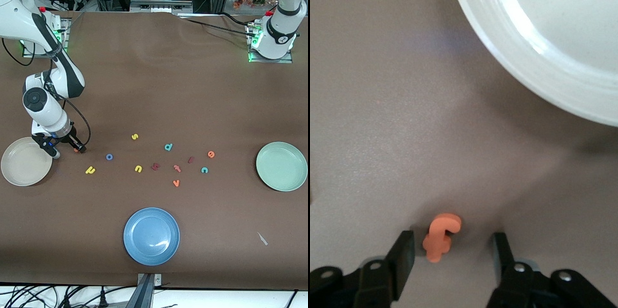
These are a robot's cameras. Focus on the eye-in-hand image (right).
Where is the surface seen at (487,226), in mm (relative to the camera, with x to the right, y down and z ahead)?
(15, 44, 151)

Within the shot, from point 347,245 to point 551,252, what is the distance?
0.426 ft

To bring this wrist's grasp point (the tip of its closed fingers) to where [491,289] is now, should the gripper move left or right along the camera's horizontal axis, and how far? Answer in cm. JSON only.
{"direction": "right", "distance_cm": 2.4}

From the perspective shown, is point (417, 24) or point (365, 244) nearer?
point (417, 24)

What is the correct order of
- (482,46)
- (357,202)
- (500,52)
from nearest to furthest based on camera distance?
(500,52) → (482,46) → (357,202)

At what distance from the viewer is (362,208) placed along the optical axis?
15.9 centimetres

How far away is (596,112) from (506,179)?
60mm

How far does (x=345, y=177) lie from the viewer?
0.516ft

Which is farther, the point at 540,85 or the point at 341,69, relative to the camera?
the point at 341,69

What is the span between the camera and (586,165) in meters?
0.14

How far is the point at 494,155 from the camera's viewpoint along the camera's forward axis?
0.14 m

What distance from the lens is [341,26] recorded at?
145 millimetres

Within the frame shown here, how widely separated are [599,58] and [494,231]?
0.11m

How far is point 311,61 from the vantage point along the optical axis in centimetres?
15.0

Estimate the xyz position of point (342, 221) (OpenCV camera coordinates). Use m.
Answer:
(-0.079, 0.044, 0.162)

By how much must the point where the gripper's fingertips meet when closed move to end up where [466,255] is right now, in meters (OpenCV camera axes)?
(0.008, 0.003, -0.009)

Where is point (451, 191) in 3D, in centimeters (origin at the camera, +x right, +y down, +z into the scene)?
(-0.7, 2.2, 15.0)

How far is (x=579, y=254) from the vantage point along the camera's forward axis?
14.6 centimetres

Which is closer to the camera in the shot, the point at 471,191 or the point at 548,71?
the point at 548,71

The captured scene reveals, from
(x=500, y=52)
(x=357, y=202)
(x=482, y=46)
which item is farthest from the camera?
(x=357, y=202)

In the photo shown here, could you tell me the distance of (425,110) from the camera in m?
0.15

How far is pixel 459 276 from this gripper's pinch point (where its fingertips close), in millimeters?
19

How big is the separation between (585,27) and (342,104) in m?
0.14

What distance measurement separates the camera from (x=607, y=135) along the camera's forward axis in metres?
0.14

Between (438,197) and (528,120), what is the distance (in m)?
0.07

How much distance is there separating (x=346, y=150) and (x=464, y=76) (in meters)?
0.09
